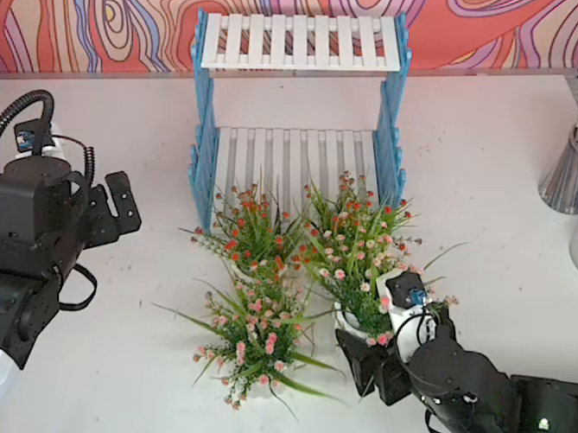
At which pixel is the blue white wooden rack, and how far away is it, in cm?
(269, 118), 113.5 cm
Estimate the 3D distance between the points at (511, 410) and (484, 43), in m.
0.789
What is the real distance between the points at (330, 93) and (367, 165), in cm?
18.6
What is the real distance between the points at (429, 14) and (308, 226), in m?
0.521
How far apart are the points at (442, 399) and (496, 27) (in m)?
0.808
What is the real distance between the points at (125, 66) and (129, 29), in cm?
8.4
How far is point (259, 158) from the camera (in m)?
1.078
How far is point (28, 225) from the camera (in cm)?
52.6
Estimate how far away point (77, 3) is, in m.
1.141
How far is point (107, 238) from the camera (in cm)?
66.9
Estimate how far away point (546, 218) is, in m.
1.036
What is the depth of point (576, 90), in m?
1.237
